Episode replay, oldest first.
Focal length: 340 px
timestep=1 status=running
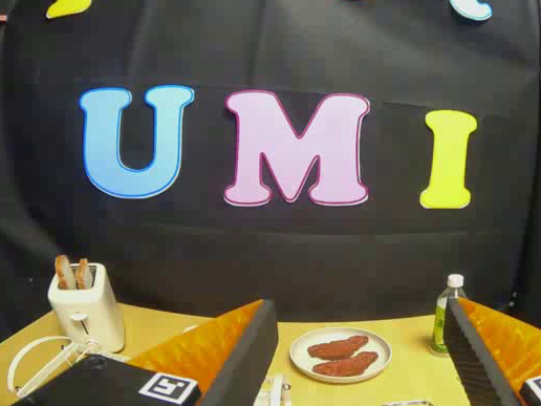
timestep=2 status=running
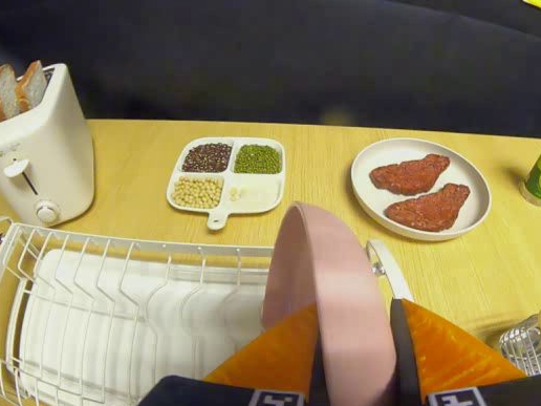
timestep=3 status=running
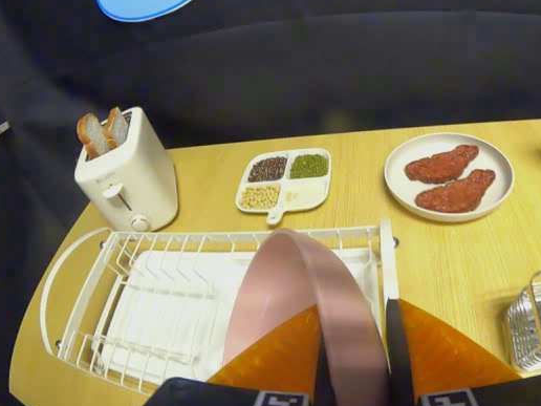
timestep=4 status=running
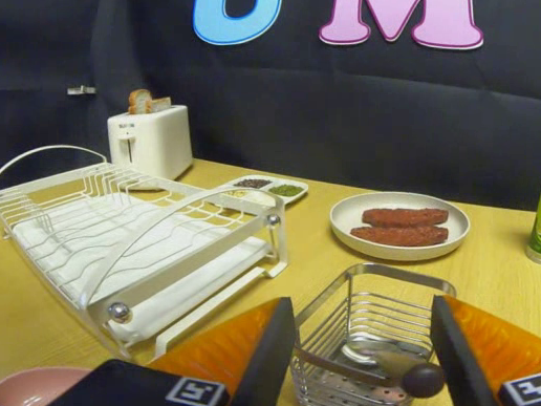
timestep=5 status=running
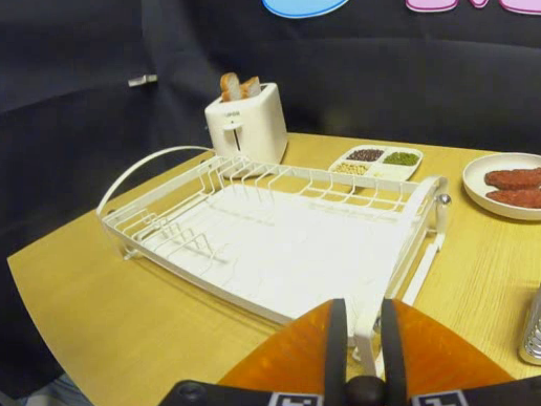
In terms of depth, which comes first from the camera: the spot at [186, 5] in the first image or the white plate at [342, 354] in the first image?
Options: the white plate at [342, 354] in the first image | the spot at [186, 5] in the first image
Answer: the white plate at [342, 354] in the first image
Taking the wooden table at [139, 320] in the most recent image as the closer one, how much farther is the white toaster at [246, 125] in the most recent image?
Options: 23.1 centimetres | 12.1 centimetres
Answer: 23.1 centimetres
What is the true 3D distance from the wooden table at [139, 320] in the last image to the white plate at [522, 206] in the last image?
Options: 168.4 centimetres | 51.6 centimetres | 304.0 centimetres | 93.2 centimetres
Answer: 51.6 centimetres
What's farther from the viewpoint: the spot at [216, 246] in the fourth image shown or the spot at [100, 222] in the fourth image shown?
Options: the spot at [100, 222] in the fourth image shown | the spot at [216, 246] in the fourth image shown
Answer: the spot at [100, 222] in the fourth image shown
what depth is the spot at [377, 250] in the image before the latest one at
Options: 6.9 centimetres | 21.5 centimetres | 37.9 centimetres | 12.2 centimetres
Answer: 37.9 centimetres
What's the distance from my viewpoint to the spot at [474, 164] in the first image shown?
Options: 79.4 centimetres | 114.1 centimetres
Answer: 79.4 centimetres
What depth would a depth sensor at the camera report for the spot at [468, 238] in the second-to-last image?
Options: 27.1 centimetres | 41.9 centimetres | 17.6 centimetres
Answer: 41.9 centimetres
